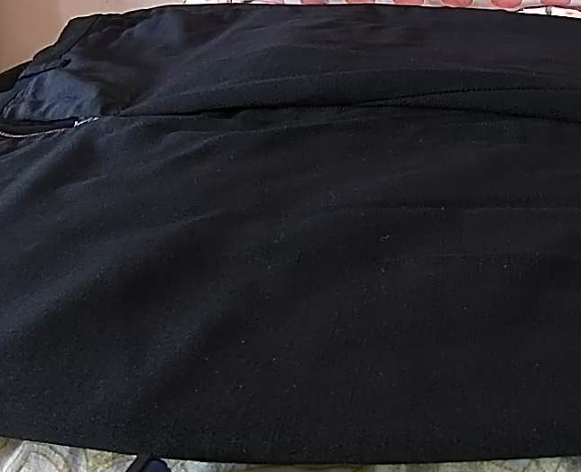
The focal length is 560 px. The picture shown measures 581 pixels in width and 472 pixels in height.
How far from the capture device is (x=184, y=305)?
0.494ft

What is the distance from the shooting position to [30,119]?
1.116 ft

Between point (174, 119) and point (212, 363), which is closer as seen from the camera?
point (212, 363)

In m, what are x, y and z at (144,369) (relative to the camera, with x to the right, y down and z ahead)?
(-0.037, 0.031, 0.130)

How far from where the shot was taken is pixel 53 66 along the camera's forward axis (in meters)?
0.421

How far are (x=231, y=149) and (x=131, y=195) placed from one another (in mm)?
48

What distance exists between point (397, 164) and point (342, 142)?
0.099 ft

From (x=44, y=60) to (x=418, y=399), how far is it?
0.455 meters

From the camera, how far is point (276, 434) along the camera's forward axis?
0.112 m

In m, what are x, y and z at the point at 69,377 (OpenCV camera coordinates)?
(-0.058, 0.034, 0.130)

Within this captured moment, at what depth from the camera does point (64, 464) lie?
0.120m

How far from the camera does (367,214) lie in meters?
0.181

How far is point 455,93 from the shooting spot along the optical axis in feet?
0.798

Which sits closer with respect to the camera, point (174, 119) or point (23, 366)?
point (23, 366)

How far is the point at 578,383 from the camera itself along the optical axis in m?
0.112

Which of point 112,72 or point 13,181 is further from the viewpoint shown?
point 112,72

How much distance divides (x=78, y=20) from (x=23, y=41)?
0.316m
